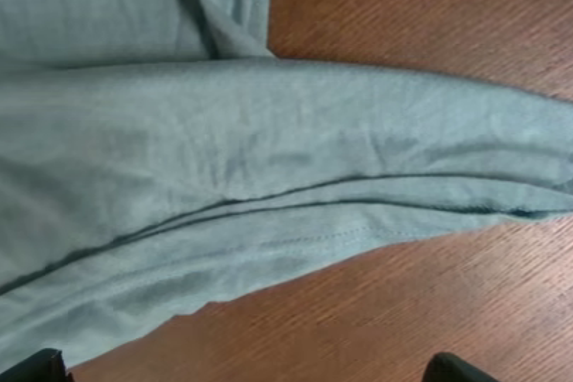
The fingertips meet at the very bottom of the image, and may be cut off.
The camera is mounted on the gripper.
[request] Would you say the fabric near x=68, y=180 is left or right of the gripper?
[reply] Left.
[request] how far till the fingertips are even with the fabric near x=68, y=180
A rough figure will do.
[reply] 124 mm.
